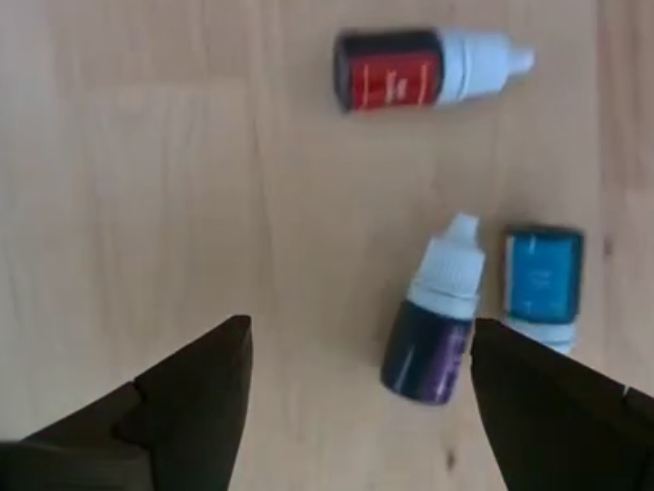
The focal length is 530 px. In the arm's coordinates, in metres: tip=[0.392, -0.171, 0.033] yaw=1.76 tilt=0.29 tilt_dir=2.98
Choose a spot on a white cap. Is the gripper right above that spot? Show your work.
White cap: pixel (445, 285)
Spot straight below the gripper: (332, 304)
Gap right in the image ≈ 0.028 m
Gap up in the image ≈ 0.007 m
Image right, in the arm's axes = (cos(yaw), sin(yaw)) = (cos(1.76), sin(1.76)) = (-0.188, 0.982)
Image up, in the arm's axes = (-sin(yaw), cos(yaw)) = (-0.982, -0.188)
Move = gap right × image right + gap up × image up = 0.028 × (-0.188, 0.982) + 0.007 × (-0.982, -0.188) = (-0.012, 0.026) m
Goal = tip + move = (0.392, -0.171) + (-0.012, 0.026) = (0.380, -0.145) m
Length of the move = √((-0.012)² + 0.026²) = 0.029 m
Lined up (within 0.02 m)? 0.029 ≥ 0.02, so no
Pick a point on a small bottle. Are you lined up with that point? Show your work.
Small bottle: pixel (430, 333)
Spot straight below the gripper: (332, 304)
Gap right in the image ≈ 0.024 m
Gap up in the image ≈ -0.005 m
Image right, in the arm's axes = (cos(yaw), sin(yaw)) = (cos(1.76), sin(1.76)) = (-0.188, 0.982)
Image up, in the arm's axes = (-sin(yaw), cos(yaw)) = (-0.982, -0.188)
Move = gap right × image right + gap up × image up = 0.024 × (-0.188, 0.982) + (-0.005) × (-0.982, -0.188) = (0.000, 0.025) m
Goal = tip + move = (0.392, -0.171) + (0.000, 0.025) = (0.392, -0.146) m
Length of the move = √(0.000² + 0.025²) = 0.025 m
Lined up (within 0.02 m)? 0.025 ≥ 0.02, so no
